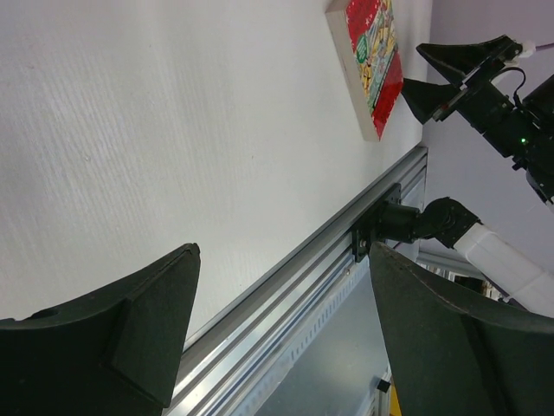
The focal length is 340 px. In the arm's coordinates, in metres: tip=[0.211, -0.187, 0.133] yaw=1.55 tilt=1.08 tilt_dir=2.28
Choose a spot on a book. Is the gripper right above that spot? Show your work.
Book: pixel (360, 23)
Spot straight below the gripper: (133, 212)
Gap right in the image ≈ 0.286 m
Gap up in the image ≈ 0.169 m
Image right, in the arm's axes = (cos(yaw), sin(yaw)) = (cos(1.55), sin(1.55)) = (0.021, 1.000)
Image up, in the arm's axes = (-sin(yaw), cos(yaw)) = (-1.000, 0.021)
Move = gap right × image right + gap up × image up = 0.286 × (0.021, 1.000) + 0.169 × (-1.000, 0.021) = (-0.163, 0.290) m
Target = tip + move = (0.211, -0.187) + (-0.163, 0.290) = (0.048, 0.103) m
Length of the move = √((-0.163)² + 0.290²) = 0.333 m
Lined up (within 0.02 m)? 0.333 ≥ 0.02, so no
